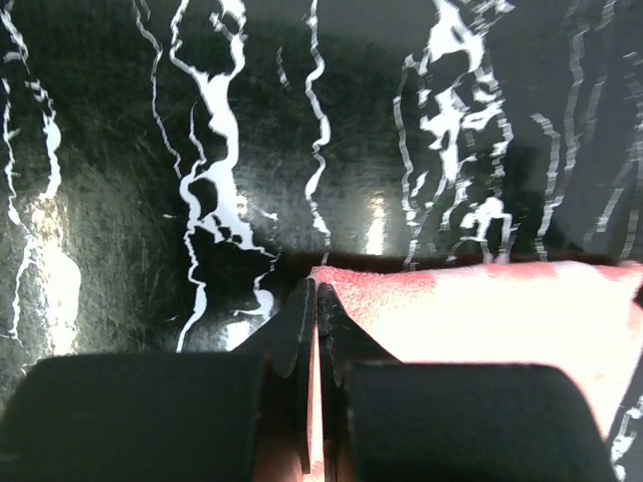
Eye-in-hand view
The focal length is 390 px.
Operator: I'd like the distance from the camera to the point at (x=19, y=239).
Robot: 12.2 centimetres
Operator: I'd like the distance from the camera to the point at (x=609, y=277).
Robot: 22.1 centimetres
Operator: I'd like the distance from the camera to the point at (x=316, y=148).
Robot: 15.2 centimetres
Operator: I'd like the distance from the camera to the point at (x=610, y=385).
Robot: 25.1 centimetres
Operator: I'd like the distance from the camera to the point at (x=405, y=277).
Robot: 17.1 centimetres
Operator: I'd like the distance from the camera to the point at (x=418, y=459).
Robot: 2.9 centimetres
